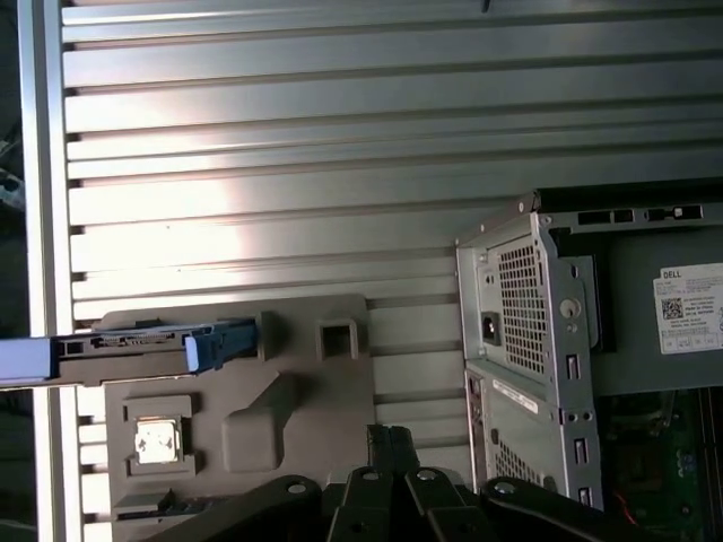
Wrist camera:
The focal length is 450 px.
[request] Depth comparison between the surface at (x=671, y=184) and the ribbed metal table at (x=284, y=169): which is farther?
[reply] ribbed metal table at (x=284, y=169)
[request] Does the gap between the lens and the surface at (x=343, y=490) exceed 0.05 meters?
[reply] yes
